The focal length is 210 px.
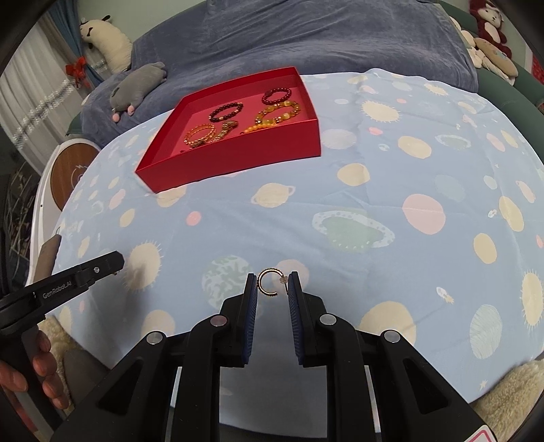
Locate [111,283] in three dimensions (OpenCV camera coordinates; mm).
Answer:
(-209, 71, 207)

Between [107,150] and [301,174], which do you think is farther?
[107,150]

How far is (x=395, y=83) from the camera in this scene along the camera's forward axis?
30.7 cm

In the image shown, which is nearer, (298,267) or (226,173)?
(298,267)

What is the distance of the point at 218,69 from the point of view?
765mm

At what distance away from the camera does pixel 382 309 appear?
0.440ft

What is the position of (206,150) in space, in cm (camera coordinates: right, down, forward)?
(-7.5, -8.7, 21.5)

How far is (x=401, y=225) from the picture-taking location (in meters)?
0.163

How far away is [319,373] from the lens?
122 mm

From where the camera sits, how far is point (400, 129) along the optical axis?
229 millimetres

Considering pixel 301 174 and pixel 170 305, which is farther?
pixel 301 174

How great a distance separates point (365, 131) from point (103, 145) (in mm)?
1401

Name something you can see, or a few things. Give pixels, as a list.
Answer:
- gold hoop [267, 283]

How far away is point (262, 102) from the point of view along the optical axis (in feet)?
1.109

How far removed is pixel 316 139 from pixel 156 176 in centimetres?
20.5

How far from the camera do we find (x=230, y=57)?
87.5 centimetres

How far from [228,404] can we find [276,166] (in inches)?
9.56

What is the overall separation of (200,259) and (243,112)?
10.95 inches
